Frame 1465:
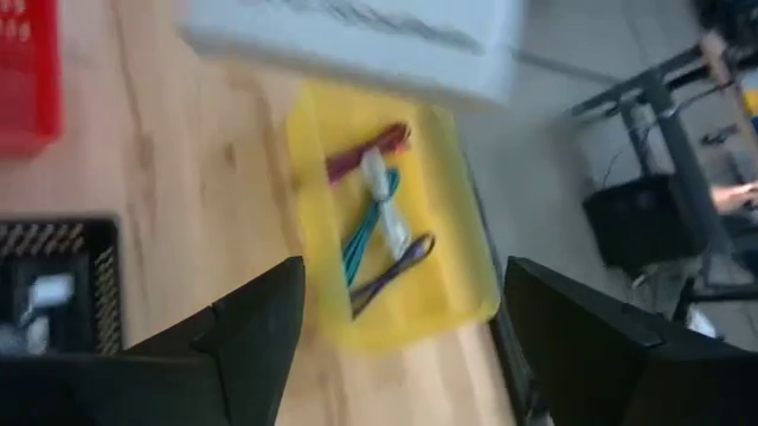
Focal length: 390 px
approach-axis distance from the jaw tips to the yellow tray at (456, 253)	0.315 m
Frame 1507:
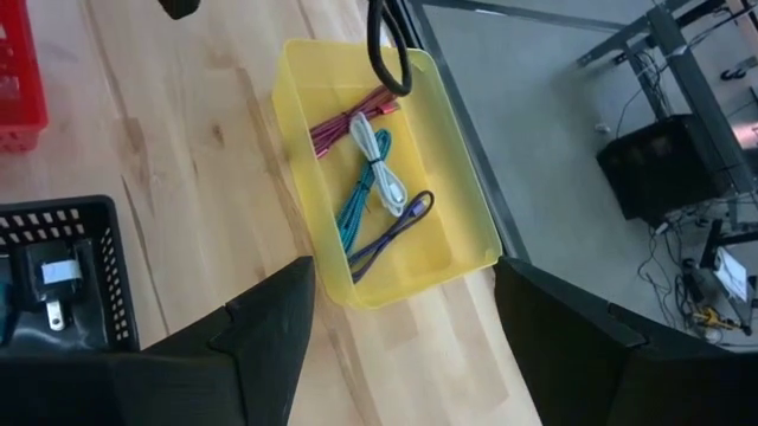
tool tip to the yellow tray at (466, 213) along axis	0.322 m
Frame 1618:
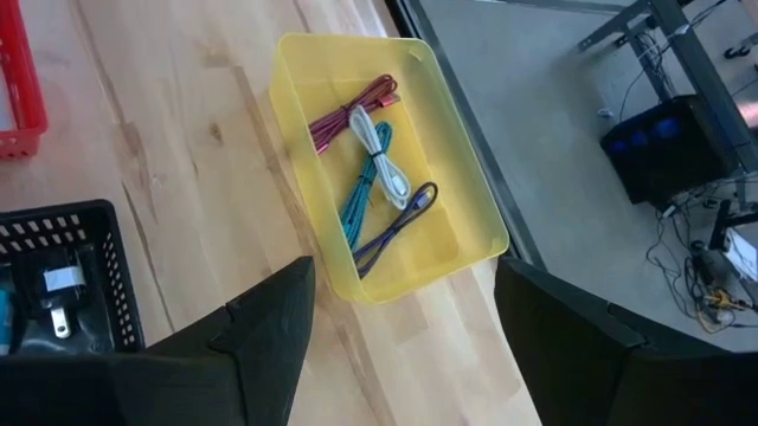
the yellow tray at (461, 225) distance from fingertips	0.360 m
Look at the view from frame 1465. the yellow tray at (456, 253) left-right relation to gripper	right
